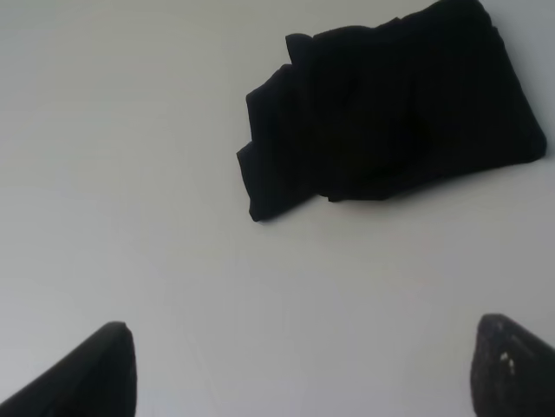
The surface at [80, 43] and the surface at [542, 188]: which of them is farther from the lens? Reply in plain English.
Between the surface at [80, 43] and the surface at [542, 188], the one lying at greater depth is the surface at [80, 43].
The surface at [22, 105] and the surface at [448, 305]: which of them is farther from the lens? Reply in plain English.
Between the surface at [22, 105] and the surface at [448, 305], the one lying at greater depth is the surface at [22, 105].
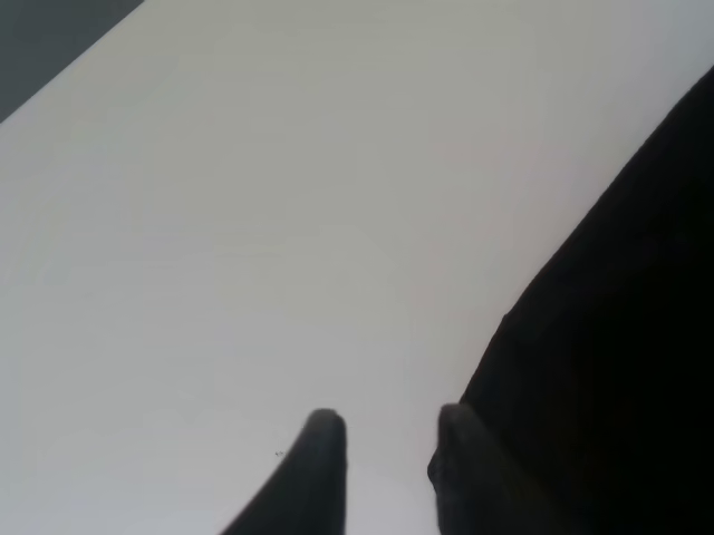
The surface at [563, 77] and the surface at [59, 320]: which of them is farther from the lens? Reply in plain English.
Between the surface at [563, 77] and the surface at [59, 320], the one lying at greater depth is the surface at [59, 320].
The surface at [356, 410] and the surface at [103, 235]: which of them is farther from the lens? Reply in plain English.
Between the surface at [356, 410] and the surface at [103, 235], the one lying at greater depth is the surface at [103, 235].
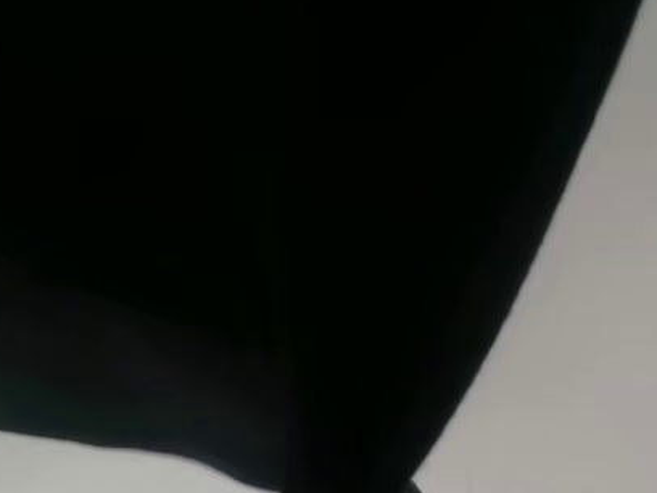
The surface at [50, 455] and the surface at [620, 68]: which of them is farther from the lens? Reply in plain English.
Between the surface at [50, 455] and the surface at [620, 68], the one lying at greater depth is the surface at [50, 455].
